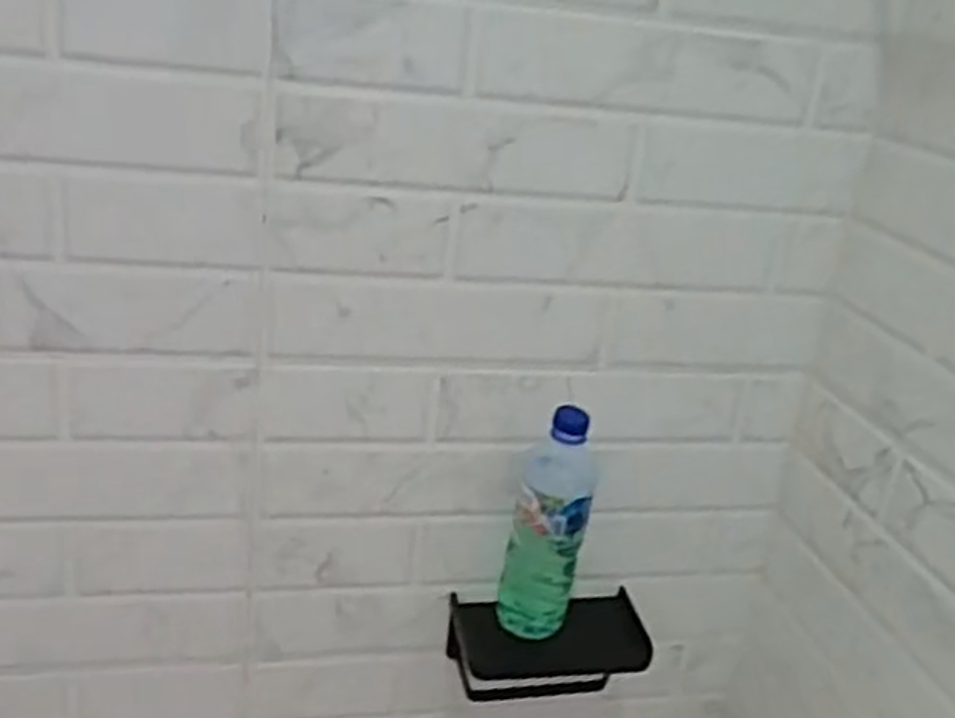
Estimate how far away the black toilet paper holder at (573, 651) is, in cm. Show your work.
Endpoints: (445, 648), (651, 641)
Real size ≈ 19.5 cm
Size in pixels = sqrt((651 - 445)^2 + (648 - 641)^2) = 206 px
Focal length ≈ 1010 px
Depth = focal length * real size / size in pixels = 1010 * 19.5 / 206 = 95.6 cm
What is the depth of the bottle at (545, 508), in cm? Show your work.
Endpoints: (572, 403), (523, 639)
Real size ≈ 21.2 cm
Size in pixels = sqrt((572 - 523)^2 + (639 - 403)^2) = 241 px
Depth = focal length * real size / size in pixels = 1010 * 21.2 / 241 = 88.8 cm
